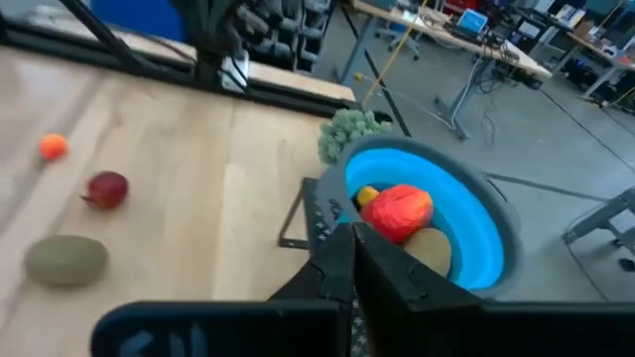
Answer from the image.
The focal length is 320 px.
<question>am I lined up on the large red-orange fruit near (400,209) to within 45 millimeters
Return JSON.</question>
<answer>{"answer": false}</answer>
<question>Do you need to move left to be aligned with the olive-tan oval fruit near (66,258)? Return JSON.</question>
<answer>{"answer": true}</answer>
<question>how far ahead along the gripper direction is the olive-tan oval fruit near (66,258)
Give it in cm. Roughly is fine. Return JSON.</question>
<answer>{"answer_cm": 18}</answer>
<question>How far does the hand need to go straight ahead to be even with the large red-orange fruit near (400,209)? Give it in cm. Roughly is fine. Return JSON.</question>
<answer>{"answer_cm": 20}</answer>
